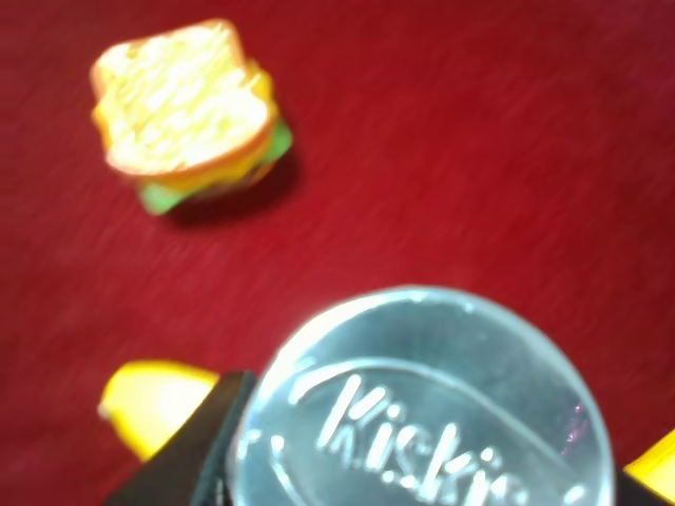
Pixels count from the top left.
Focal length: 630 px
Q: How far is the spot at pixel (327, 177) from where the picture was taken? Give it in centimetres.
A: It's roughly 22.5 centimetres from the lens.
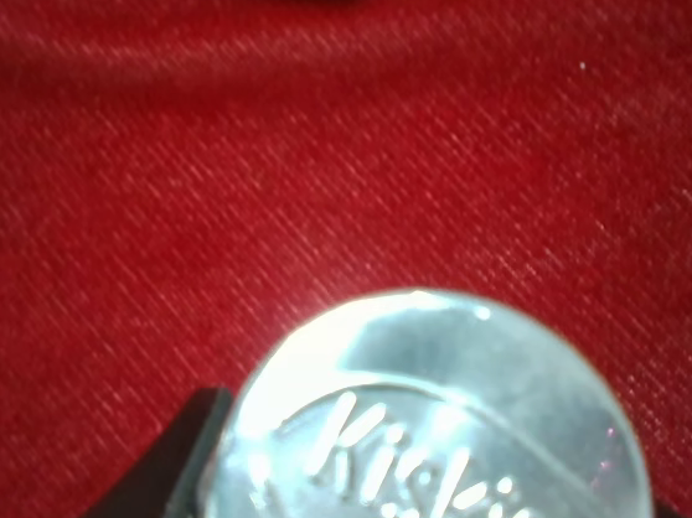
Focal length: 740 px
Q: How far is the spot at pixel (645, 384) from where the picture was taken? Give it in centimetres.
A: It's roughly 13.2 centimetres from the lens.
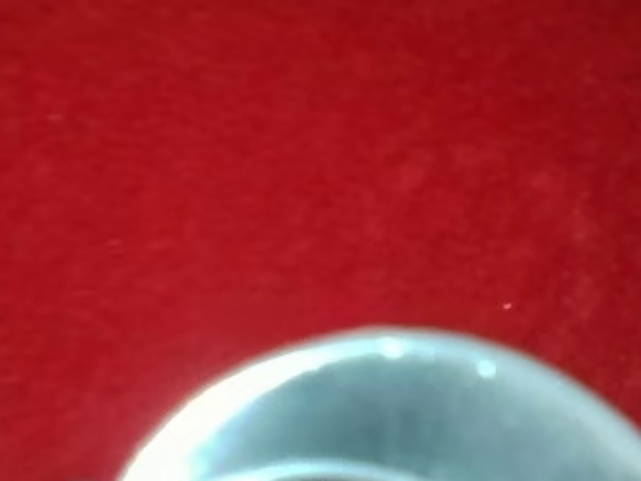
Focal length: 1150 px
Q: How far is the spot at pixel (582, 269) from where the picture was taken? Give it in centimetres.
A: It's roughly 18.9 centimetres from the lens.
